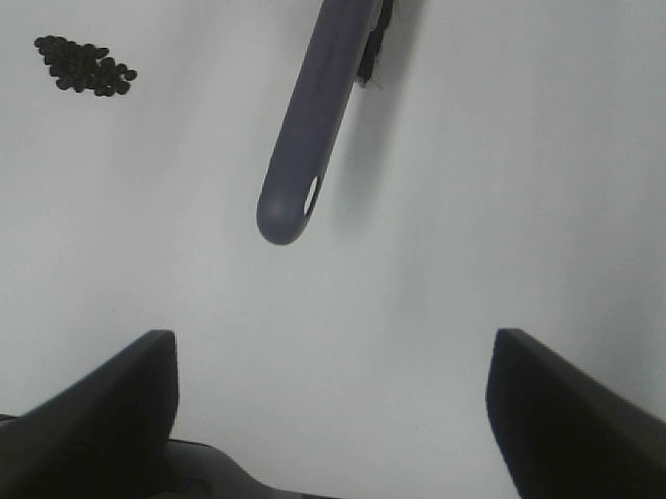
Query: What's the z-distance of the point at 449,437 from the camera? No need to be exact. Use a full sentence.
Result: The point at 449,437 lies at roughly 39 centimeters from the camera.
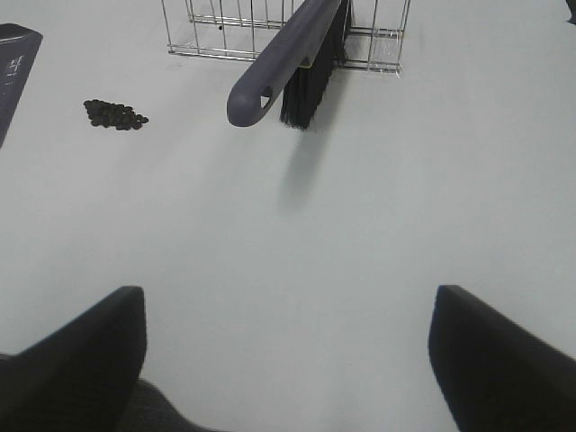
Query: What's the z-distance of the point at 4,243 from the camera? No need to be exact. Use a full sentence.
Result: The point at 4,243 lies at roughly 41 centimeters from the camera.
